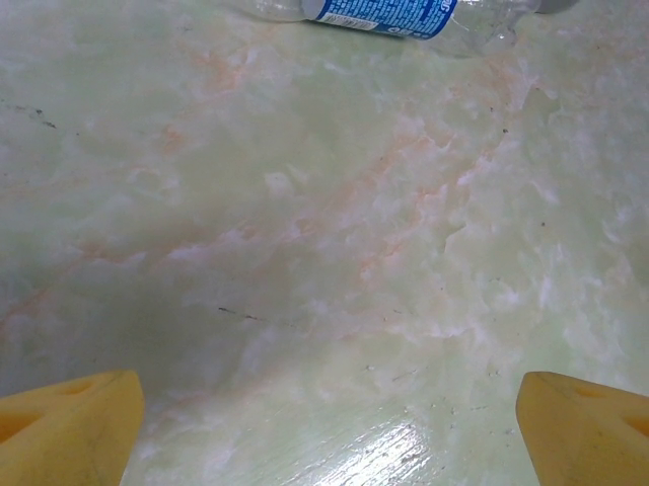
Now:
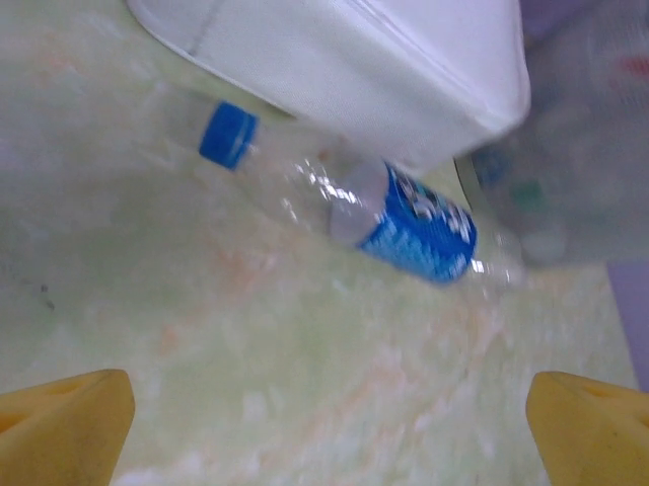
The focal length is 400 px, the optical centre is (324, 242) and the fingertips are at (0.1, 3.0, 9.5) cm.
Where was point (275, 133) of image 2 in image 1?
out of view
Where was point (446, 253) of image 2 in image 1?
out of view
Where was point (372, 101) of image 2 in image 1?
out of view
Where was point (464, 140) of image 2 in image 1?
out of view
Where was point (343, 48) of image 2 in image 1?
out of view
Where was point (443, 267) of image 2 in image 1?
[433, 5]
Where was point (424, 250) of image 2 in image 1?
out of view
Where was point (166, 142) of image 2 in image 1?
out of view
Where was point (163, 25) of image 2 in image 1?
out of view
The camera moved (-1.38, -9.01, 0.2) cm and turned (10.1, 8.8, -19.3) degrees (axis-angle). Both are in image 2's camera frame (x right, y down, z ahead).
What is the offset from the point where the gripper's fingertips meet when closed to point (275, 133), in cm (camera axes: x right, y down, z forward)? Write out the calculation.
Same point in image 1: out of view, so can't triangulate
Depth: about 21.1 cm
Right of the camera = (x - centre x) * depth / focal length = (275 - 324) * 21.1 / 400 = -2.6 cm
Down from the camera = (y - centre y) * depth / focal length = (133 - 242) * 21.1 / 400 = -5.7 cm
From the fingertips = (right, down, depth) - fingertips = (-2.6, -5.7, 21.1) - (0.1, 3.0, 9.5) = (-2.7, -8.7, 11.6) cm
Between the fingers? no
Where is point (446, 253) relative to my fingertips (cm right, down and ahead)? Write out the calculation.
Same point in image 1: out of view, so can't triangulate
Depth: about 23.9 cm
Right of the camera = (x - centre x) * depth / focal length = (446 - 324) * 23.9 / 400 = 7.3 cm
Down from the camera = (y - centre y) * depth / focal length = (253 - 242) * 23.9 / 400 = 0.7 cm
From the fingertips = (right, down, depth) - fingertips = (7.3, 0.7, 23.9) - (0.1, 3.0, 9.5) = (7.2, -2.3, 14.4) cm
Between the fingers? no
